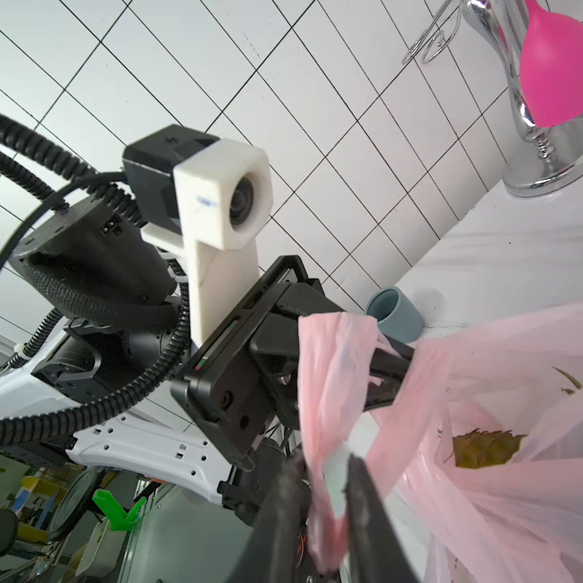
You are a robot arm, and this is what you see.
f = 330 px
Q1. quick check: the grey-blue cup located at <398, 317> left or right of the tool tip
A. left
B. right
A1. B

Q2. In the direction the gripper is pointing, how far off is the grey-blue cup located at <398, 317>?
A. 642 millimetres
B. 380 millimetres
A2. B

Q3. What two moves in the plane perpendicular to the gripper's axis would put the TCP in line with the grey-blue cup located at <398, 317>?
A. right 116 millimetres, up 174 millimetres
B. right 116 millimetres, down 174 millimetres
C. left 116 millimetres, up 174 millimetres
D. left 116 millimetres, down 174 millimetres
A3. B

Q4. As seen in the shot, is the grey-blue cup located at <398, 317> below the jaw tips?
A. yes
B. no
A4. B

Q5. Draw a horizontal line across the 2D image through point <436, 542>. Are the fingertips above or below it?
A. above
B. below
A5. A

